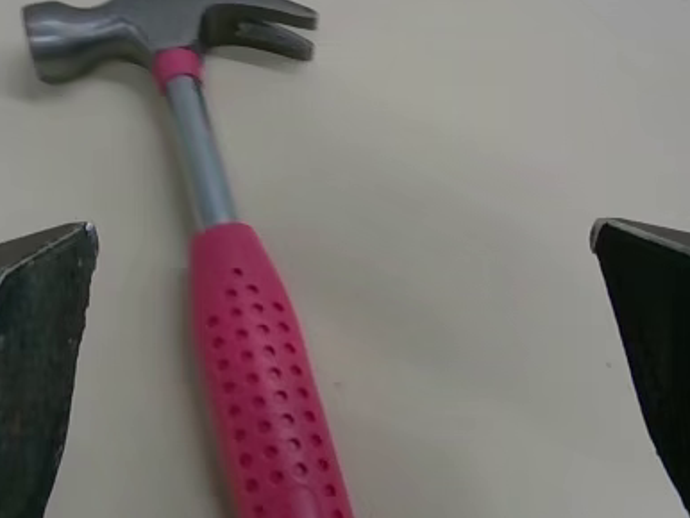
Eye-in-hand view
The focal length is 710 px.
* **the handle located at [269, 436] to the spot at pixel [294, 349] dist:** 1.9 cm
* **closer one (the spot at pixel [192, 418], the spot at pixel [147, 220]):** The spot at pixel [192, 418]
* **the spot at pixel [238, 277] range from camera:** 14.5 cm
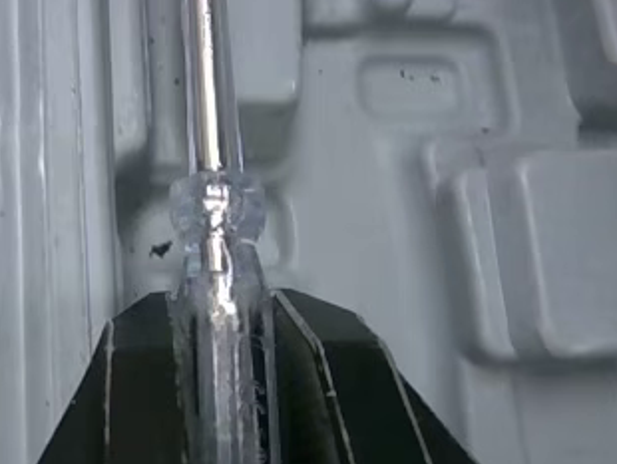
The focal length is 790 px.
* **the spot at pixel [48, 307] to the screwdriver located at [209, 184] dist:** 2.8 cm
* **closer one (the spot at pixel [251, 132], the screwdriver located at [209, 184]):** The screwdriver located at [209, 184]
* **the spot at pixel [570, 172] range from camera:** 14.0 cm
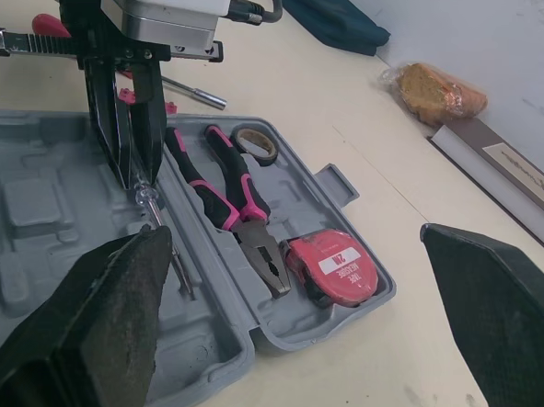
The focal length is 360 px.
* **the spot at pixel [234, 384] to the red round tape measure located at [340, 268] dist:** 10.2 cm
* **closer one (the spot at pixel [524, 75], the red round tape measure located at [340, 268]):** The red round tape measure located at [340, 268]
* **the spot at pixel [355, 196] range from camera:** 31.7 cm
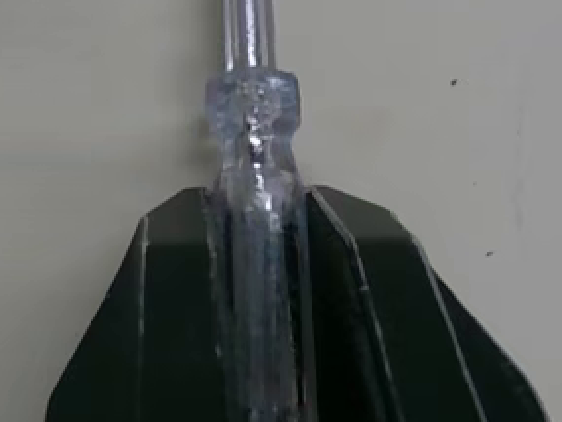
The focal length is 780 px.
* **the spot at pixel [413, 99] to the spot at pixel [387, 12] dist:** 1.4 cm
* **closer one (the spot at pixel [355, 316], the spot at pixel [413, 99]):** The spot at pixel [355, 316]
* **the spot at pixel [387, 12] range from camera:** 11.8 cm
